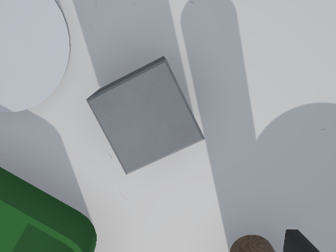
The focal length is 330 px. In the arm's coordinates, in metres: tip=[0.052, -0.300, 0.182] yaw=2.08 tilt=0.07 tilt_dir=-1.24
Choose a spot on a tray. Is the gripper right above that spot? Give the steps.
Tray: at (2, 246)
Where the gripper would land: (139, 152)
Offset right in the image ≈ -0.116 m
Offset up in the image ≈ -0.108 m
Image right, in the arm's axes = (cos(yaw), sin(yaw)) = (cos(2.08), sin(2.08)) = (-0.487, 0.873)
Image up, in the arm's axes = (-sin(yaw), cos(yaw)) = (-0.873, -0.487)
Move = offset right × image right + offset up × image up = -0.116 × (-0.487, 0.873) + (-0.108) × (-0.873, -0.487) = (0.151, -0.049) m
Goal = tip + move = (0.052, -0.300) + (0.151, -0.049) = (0.203, -0.349) m
Length of the move = √(0.151² + (-0.049)²) = 0.159 m
Lined up (within 0.02 m)? 0.159 ≥ 0.02, so no
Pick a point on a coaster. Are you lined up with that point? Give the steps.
Coaster: at (2, 41)
Where the gripper would land: (139, 152)
Offset right in the image ≈ -0.106 m
Offset up in the image ≈ 0.065 m
Image right, in the arm's axes = (cos(yaw), sin(yaw)) = (cos(2.08), sin(2.08)) = (-0.487, 0.873)
Image up, in the arm's axes = (-sin(yaw), cos(yaw)) = (-0.873, -0.487)
Move = offset right × image right + offset up × image up = -0.106 × (-0.487, 0.873) + 0.065 × (-0.873, -0.487) = (-0.005, -0.124) m
Goal = tip + move = (0.052, -0.300) + (-0.005, -0.124) = (0.047, -0.424) m
Length of the move = √((-0.005)² + (-0.124)²) = 0.124 m
Lined up (within 0.02 m)? 0.124 ≥ 0.02, so no
